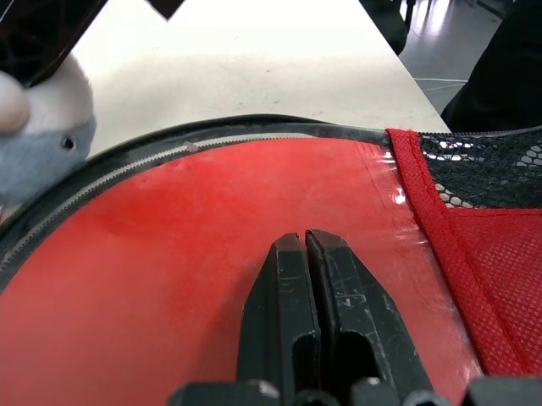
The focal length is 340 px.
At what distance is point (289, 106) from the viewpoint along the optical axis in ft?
0.659

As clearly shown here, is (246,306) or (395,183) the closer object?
(246,306)

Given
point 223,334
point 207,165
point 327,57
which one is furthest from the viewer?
point 327,57

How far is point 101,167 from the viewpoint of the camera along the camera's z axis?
13.8cm

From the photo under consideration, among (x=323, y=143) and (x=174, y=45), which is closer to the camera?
(x=323, y=143)

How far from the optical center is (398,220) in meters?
0.118

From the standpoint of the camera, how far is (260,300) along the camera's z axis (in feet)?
0.230

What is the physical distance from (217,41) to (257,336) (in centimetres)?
26.4

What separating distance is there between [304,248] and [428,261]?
4.2 centimetres

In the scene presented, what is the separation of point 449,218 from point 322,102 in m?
0.112

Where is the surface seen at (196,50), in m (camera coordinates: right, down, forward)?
(-0.059, -0.123, 0.260)

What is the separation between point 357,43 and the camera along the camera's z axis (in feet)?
0.810

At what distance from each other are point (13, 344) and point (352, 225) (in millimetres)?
111

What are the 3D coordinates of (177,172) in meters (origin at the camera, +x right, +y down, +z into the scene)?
(-0.038, -0.014, 0.137)

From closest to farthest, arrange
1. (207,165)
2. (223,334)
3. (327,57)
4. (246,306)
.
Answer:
(246,306) < (223,334) < (207,165) < (327,57)

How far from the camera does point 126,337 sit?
0.314 feet

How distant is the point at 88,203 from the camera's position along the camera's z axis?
0.416 feet

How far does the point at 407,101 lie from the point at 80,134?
17.4 centimetres

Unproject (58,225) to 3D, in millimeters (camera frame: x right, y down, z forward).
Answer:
(-77, 7, 120)

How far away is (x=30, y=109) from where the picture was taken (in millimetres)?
115

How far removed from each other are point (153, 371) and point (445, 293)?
0.089 metres

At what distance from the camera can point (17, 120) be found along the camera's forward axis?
0.110m

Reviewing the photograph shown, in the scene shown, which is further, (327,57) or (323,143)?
(327,57)
